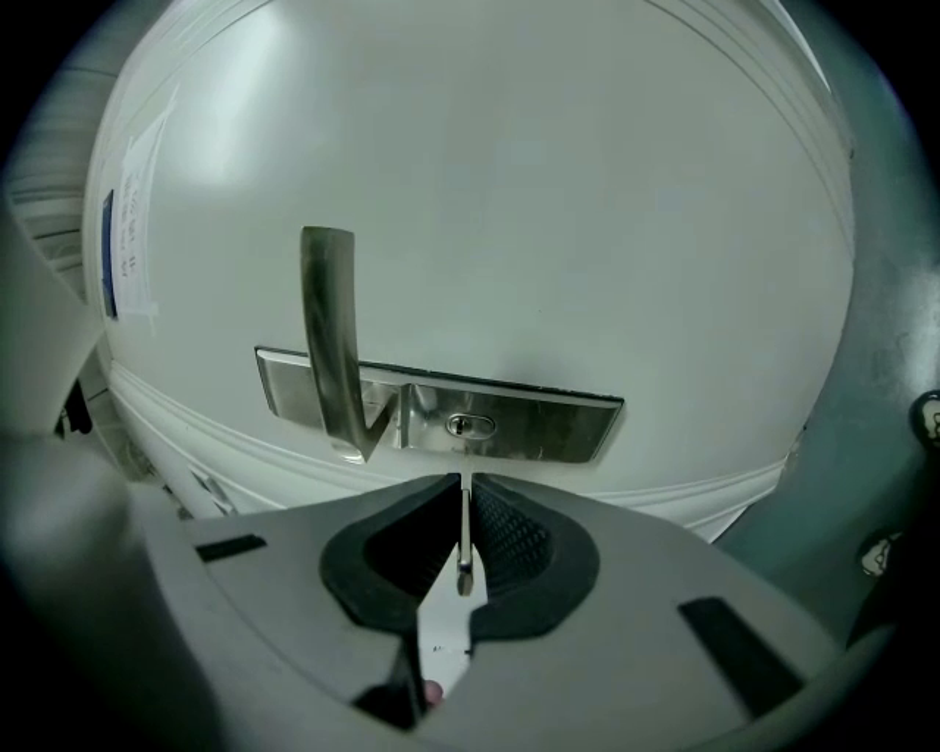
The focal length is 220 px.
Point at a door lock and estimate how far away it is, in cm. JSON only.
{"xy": [472, 428], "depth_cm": 17.0}
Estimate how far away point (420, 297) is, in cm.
14.1
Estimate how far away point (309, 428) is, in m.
0.191
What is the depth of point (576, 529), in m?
0.052
